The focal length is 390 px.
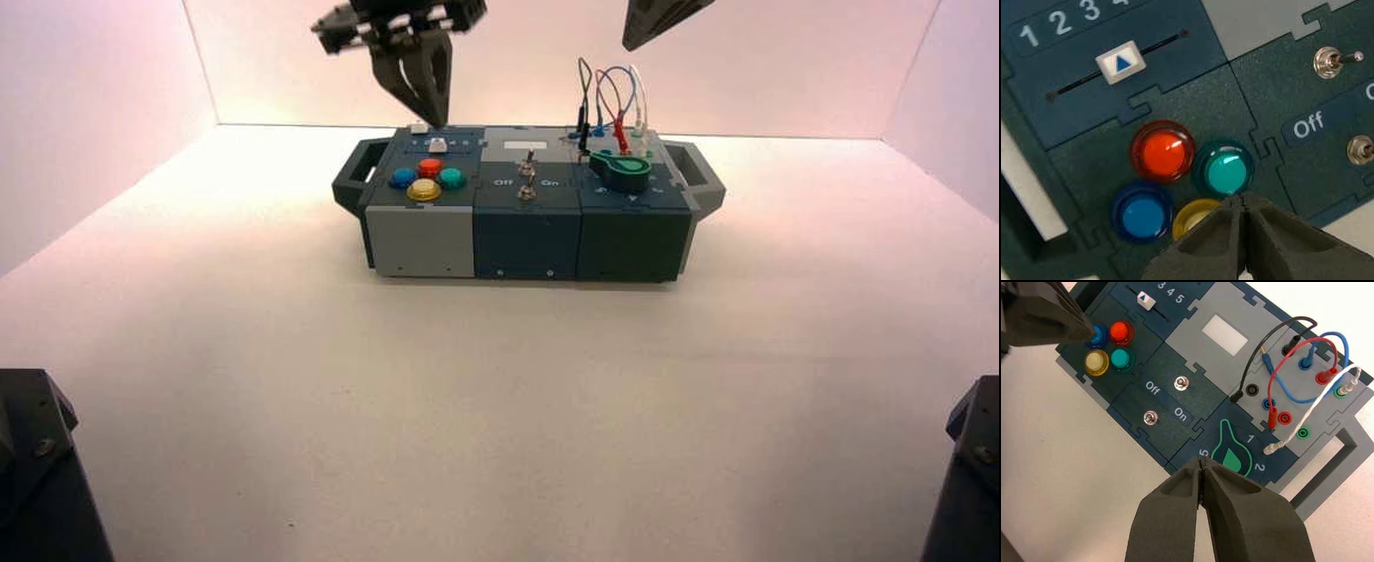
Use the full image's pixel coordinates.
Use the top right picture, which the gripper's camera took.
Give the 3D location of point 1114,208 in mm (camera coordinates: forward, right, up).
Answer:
(193, -36, -34)

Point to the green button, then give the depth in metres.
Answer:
(1226, 171), 0.194 metres

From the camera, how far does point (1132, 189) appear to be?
0.637ft

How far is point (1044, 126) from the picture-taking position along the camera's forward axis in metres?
0.19

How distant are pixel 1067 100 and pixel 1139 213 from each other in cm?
6.4

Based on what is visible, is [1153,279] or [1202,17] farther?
[1202,17]

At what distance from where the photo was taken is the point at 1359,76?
0.21 m

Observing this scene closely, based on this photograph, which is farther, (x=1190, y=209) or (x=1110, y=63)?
(x=1190, y=209)

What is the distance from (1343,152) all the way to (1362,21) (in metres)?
0.07

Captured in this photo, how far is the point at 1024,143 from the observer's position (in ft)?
0.61

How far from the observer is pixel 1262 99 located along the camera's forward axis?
0.20 metres

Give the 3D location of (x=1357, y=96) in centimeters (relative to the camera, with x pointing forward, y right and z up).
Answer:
(20.8, 9.4, 2.4)

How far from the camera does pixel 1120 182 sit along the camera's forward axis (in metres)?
0.20

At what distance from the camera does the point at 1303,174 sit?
21.0cm

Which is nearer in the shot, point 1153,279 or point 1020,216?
point 1153,279

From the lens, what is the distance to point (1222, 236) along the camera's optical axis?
3.88 inches

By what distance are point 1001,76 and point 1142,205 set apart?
87 millimetres

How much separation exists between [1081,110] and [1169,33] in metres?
0.06
